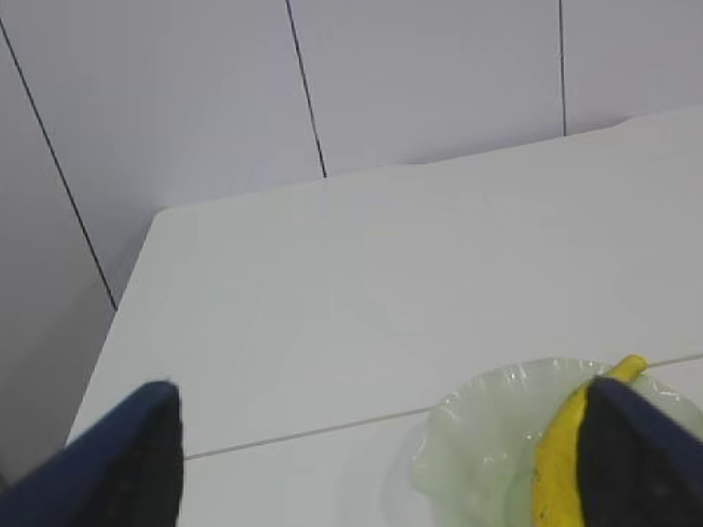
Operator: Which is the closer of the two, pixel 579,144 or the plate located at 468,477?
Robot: The plate located at 468,477.
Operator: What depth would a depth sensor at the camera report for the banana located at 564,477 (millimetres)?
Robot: 513 millimetres.
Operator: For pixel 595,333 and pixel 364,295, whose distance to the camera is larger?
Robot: Pixel 364,295.
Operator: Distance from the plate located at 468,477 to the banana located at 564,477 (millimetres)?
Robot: 85 millimetres.
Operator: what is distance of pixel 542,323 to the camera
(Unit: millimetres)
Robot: 751 millimetres.
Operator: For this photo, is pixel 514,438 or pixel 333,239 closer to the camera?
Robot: Pixel 514,438.
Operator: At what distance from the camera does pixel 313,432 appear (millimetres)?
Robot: 672 millimetres.
